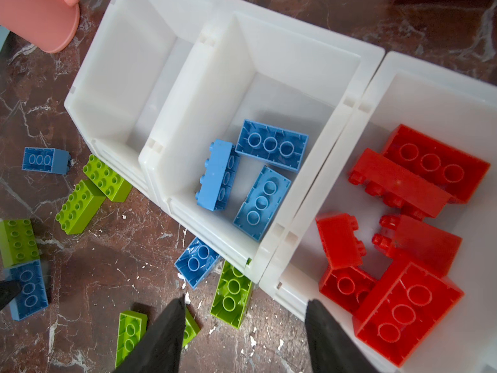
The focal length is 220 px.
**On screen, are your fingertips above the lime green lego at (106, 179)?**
No.

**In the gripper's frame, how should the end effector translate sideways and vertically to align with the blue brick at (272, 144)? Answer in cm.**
The alignment correction needed for the blue brick at (272, 144) in the gripper's own frame is 3.2 centimetres right and 2.6 centimetres up.

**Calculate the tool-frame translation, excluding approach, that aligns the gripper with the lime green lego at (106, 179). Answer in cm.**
Move the gripper 16.6 centimetres left and 2.7 centimetres down.

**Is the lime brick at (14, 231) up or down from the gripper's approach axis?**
In the gripper's frame, the vertical direction toward the lime brick at (14, 231) is down.

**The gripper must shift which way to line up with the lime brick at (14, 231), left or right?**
For the lime brick at (14, 231), it's left.

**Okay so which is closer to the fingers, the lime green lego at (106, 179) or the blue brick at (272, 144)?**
The closer one is the blue brick.

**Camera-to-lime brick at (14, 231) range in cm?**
That's 30.7 centimetres.

